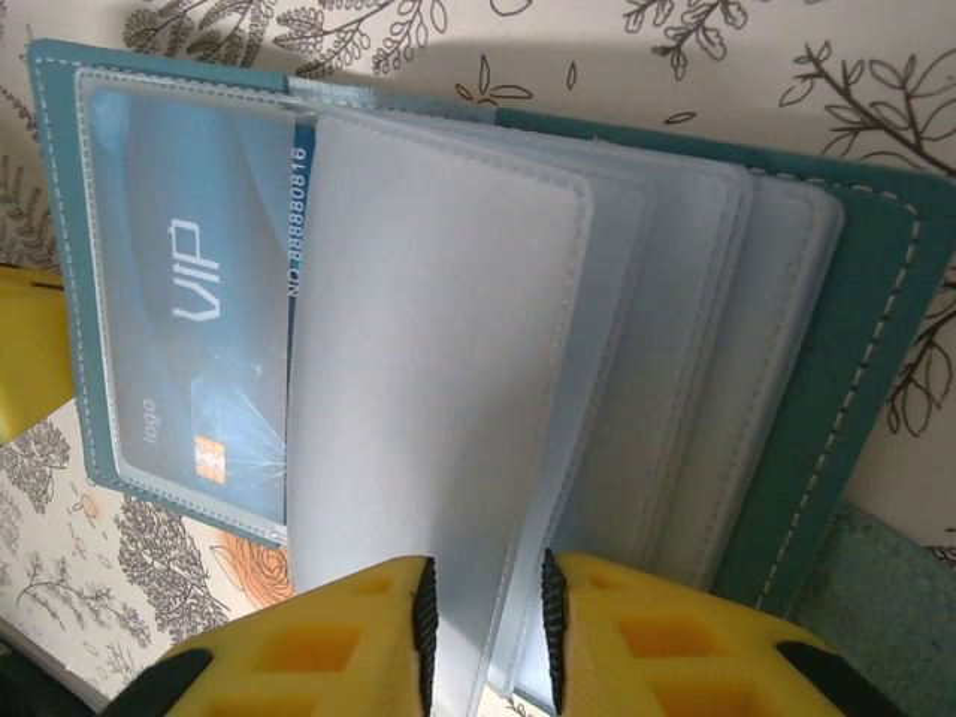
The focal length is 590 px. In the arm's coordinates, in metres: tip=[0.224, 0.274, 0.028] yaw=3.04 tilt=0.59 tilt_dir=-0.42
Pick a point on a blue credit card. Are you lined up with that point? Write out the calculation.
Blue credit card: at (197, 190)
Going straight down, the gripper lands at: (489, 580)
Error right in the image ≈ -0.062 m
Error up in the image ≈ 0.062 m
Image right, in the arm's axes = (cos(yaw), sin(yaw)) = (cos(3.04), sin(3.04)) = (-0.995, 0.101)
Image up, in the arm's axes = (-sin(yaw), cos(yaw)) = (-0.101, -0.995)
Move = error right * image right + error up * image up = -0.062 * (-0.995, 0.101) + 0.062 * (-0.101, -0.995) = (0.055, -0.068) m
Goal = tip + move = (0.224, 0.274) + (0.055, -0.068) = (0.279, 0.206) m
Length of the move = sqrt(0.055^2 + (-0.068)^2) = 0.087 m
Lined up (within 0.02 m)? 0.087 >= 0.02, so no
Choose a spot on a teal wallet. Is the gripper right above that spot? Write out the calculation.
Teal wallet: at (714, 302)
Going straight down, the gripper lands at: (489, 580)
Error right in the image ≈ 0.028 m
Error up in the image ≈ 0.046 m
Image right, in the arm's axes = (cos(yaw), sin(yaw)) = (cos(3.04), sin(3.04)) = (-0.995, 0.101)
Image up, in the arm's axes = (-sin(yaw), cos(yaw)) = (-0.101, -0.995)
Move = error right * image right + error up * image up = 0.028 * (-0.995, 0.101) + 0.046 * (-0.101, -0.995) = (-0.033, -0.043) m
Goal = tip + move = (0.224, 0.274) + (-0.033, -0.043) = (0.191, 0.231) m
Length of the move = sqrt((-0.033)^2 + (-0.043)^2) = 0.054 m
Lined up (within 0.02 m)? 0.054 >= 0.02, so no
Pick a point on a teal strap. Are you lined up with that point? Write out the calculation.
Teal strap: at (877, 596)
Going straight down, the gripper lands at: (489, 580)
Error right in the image ≈ 0.052 m
Error up in the image ≈ 0.007 m (measured in the arm's xy plane; from this camera angle, the point appears below the landing spot)
Image right, in the arm's axes = (cos(yaw), sin(yaw)) = (cos(3.04), sin(3.04)) = (-0.995, 0.101)
Image up, in the arm's axes = (-sin(yaw), cos(yaw)) = (-0.101, -0.995)
Move = error right * image right + error up * image up = 0.052 * (-0.995, 0.101) + 0.007 * (-0.101, -0.995) = (-0.052, -0.002) m
Goal = tip + move = (0.224, 0.274) + (-0.052, -0.002) = (0.172, 0.272) m
Length of the move = sqrt((-0.052)^2 + (-0.002)^2) = 0.052 m
Lined up (within 0.02 m)? 0.052 >= 0.02, so no
